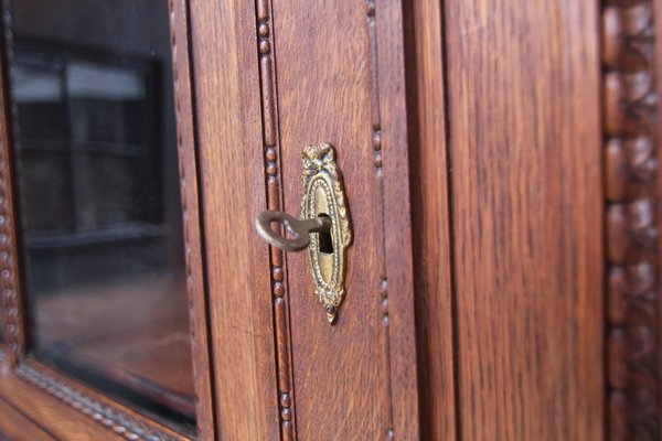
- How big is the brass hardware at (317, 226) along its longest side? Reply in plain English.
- Roughly 9.3 cm.
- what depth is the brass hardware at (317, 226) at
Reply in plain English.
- Close to 42.0 cm.
